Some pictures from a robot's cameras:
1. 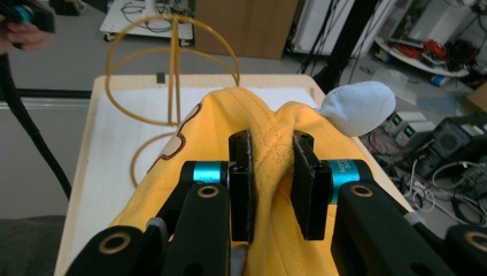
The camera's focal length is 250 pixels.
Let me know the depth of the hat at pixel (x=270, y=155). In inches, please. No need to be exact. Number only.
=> 4
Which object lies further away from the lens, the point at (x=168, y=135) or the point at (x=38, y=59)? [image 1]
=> point at (x=38, y=59)
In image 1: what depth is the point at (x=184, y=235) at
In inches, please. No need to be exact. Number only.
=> 2
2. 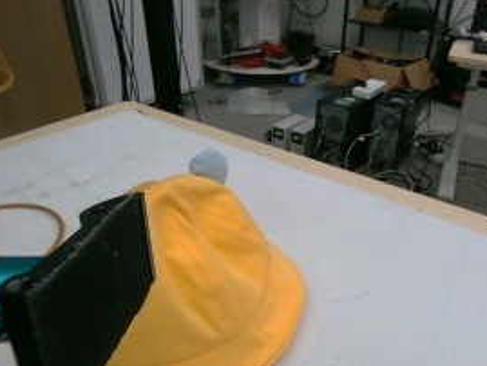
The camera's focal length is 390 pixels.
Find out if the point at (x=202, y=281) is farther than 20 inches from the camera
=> No.
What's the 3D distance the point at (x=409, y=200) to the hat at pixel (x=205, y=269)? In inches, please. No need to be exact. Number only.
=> 13
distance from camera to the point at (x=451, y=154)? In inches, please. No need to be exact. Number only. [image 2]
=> 70
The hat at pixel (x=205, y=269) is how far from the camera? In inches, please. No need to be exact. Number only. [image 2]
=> 12
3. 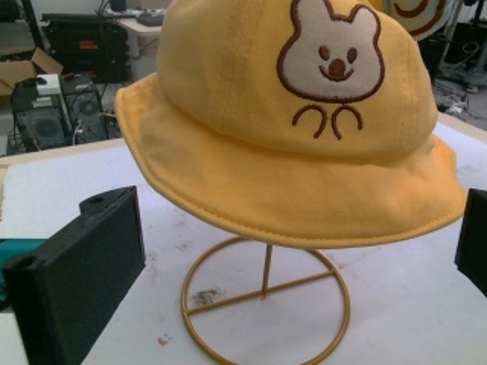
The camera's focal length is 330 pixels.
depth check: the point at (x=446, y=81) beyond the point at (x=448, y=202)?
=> Yes.
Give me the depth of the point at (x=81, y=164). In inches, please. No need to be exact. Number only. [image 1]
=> 16
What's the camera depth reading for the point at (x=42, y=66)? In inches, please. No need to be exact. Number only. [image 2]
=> 79
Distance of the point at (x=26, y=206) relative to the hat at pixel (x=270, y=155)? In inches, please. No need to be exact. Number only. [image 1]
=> 50
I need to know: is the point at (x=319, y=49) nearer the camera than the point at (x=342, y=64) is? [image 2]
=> No.
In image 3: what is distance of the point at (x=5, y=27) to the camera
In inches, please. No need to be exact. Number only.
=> 105
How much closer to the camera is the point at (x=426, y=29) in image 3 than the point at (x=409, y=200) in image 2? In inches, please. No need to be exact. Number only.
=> 13
